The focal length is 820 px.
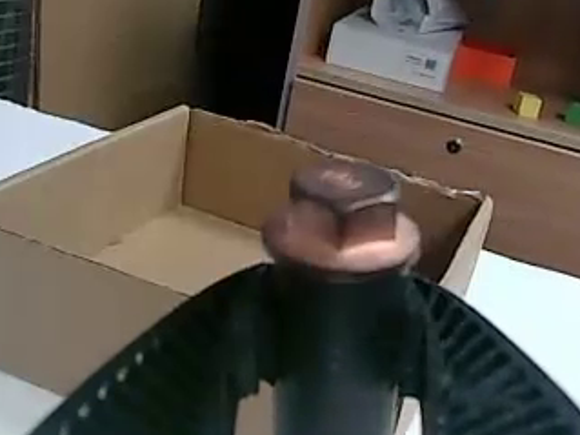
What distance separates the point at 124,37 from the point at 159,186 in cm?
99.1

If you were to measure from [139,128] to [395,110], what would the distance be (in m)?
0.829

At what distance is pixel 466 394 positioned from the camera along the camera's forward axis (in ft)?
0.330

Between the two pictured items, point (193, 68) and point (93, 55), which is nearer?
point (93, 55)

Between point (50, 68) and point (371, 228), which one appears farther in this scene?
point (50, 68)

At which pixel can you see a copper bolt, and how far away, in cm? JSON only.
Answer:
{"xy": [344, 215], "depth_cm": 11.4}

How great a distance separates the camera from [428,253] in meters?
0.387

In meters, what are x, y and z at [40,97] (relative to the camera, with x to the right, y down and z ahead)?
(-0.353, -0.172, 1.198)

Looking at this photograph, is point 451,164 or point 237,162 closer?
point 237,162

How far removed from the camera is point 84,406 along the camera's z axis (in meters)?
0.102

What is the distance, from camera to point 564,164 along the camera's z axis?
43.27 inches

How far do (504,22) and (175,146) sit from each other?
1.050 meters

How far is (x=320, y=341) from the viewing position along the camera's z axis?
0.402 ft

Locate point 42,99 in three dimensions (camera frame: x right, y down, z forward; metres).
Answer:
(-0.351, -0.170, 1.200)

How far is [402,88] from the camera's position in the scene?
3.912 feet

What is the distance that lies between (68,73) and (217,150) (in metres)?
0.892

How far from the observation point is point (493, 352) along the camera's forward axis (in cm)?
11.0

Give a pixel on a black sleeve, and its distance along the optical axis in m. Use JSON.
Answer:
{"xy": [344, 397], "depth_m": 0.127}

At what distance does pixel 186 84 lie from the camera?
1.572 meters
